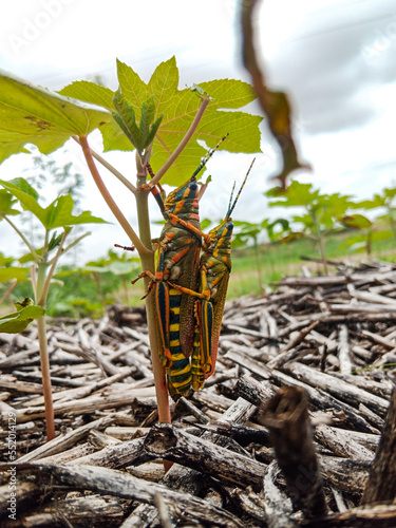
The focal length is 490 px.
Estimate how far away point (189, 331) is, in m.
0.113
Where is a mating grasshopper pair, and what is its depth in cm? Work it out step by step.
Position in the image: (189, 286)
Edge pixels: (183, 394), (212, 149)
Size in the image = sqrt((212 - 183)**2 + (394 - 149)**2) = 247 px
Actual size ~ 5.7 cm
Depth = focal length * actual size / size in the image = 490 * 5.7 / 247 = 11.3 cm
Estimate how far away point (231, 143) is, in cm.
12.2
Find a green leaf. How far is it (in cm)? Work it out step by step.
Position in the image: (180, 116)
Edge pixels: (61, 91), (260, 133)
Size in the image = sqrt((260 - 61)**2 + (133 - 91)**2) = 203 px
Actual size ~ 4.8 cm
Depth = focal length * actual size / size in the image = 490 * 4.8 / 203 = 11.6 cm
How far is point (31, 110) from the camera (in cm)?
9.6
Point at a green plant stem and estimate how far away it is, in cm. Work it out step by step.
Position in the image: (150, 312)
Edge pixels: (139, 178), (163, 421)
Size in the image = sqrt((163 - 139)**2 + (421 - 178)**2) = 244 px
Actual size ~ 5.4 cm
Depth = focal length * actual size / size in the image = 490 * 5.4 / 244 = 10.8 cm
